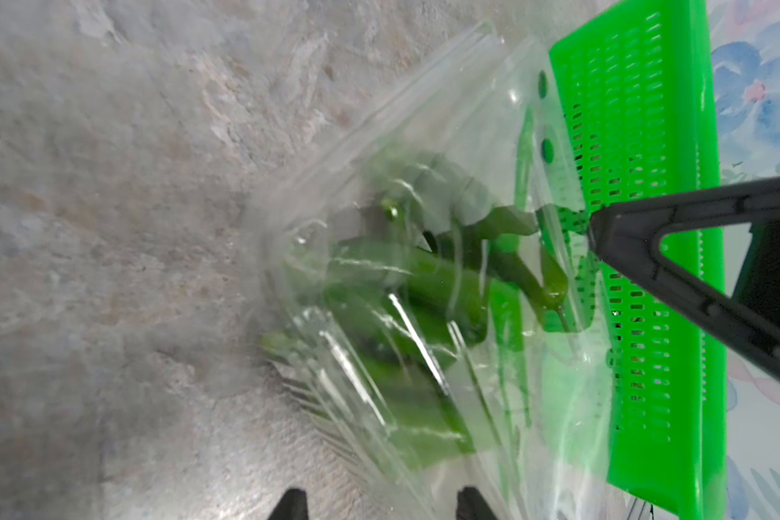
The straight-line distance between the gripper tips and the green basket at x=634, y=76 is 278 millimeters.
